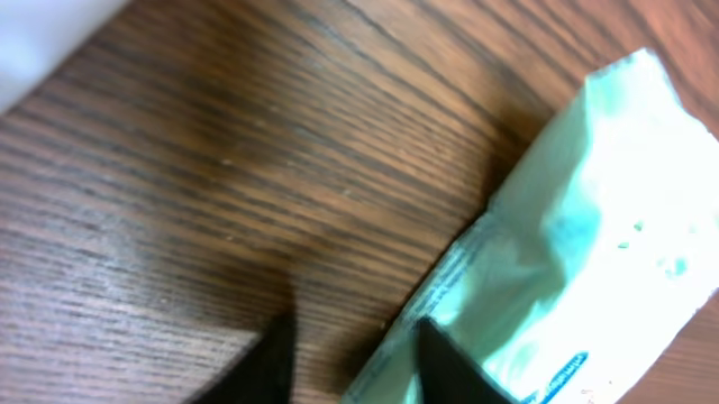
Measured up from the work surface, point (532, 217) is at 1.7 cm.
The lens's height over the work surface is 7.9 cm.
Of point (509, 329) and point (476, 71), point (509, 329) is higher.
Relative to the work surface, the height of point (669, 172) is 2.9 cm.
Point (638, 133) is 2.6 cm above the work surface.
